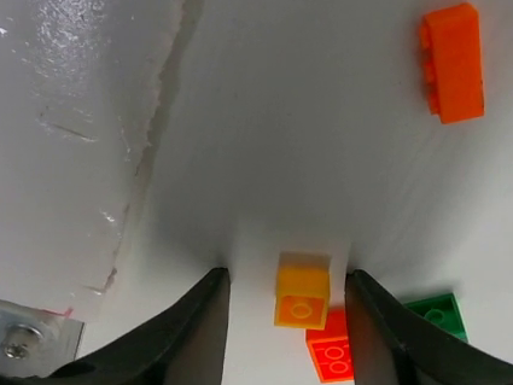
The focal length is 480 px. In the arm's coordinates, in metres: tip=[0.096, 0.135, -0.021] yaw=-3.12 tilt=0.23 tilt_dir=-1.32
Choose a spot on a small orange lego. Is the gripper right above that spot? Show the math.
Small orange lego: at (303, 287)
Going straight down, the gripper lands at: (286, 277)
Gap right in the picture ≈ 0.006 m
Gap up in the picture ≈ 0.003 m
Picture right, in the arm's axes = (cos(yaw), sin(yaw)) = (cos(-3.12), sin(-3.12)) = (-1.000, -0.022)
Picture up, in the arm's axes = (-sin(yaw), cos(yaw)) = (0.022, -1.000)
Move = gap right × picture right + gap up × picture up = 0.006 × (-1.000, -0.022) + 0.003 × (0.022, -1.000) = (-0.006, -0.003) m
Goal = tip + move = (0.096, 0.135) + (-0.006, -0.003) = (0.090, 0.132) m
Length of the move = √((-0.006)² + (-0.003)²) = 0.007 m
Lined up (within 0.02 m)? 0.007 < 0.02, so yes
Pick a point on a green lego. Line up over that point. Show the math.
Green lego: at (439, 310)
Going straight down, the gripper lands at: (286, 277)
Gap right in the picture ≈ 0.049 m
Gap up in the picture ≈ -0.008 m
Picture right, in the arm's axes = (cos(yaw), sin(yaw)) = (cos(-3.12), sin(-3.12)) = (-1.000, -0.022)
Picture up, in the arm's axes = (-sin(yaw), cos(yaw)) = (0.022, -1.000)
Move = gap right × picture right + gap up × picture up = 0.049 × (-1.000, -0.022) + (-0.008) × (0.022, -1.000) = (-0.049, 0.007) m
Goal = tip + move = (0.096, 0.135) + (-0.049, 0.007) = (0.047, 0.142) m
Length of the move = √((-0.049)² + 0.007²) = 0.049 m
Already lined up (within 0.02 m)? 0.049 ≥ 0.02, so no
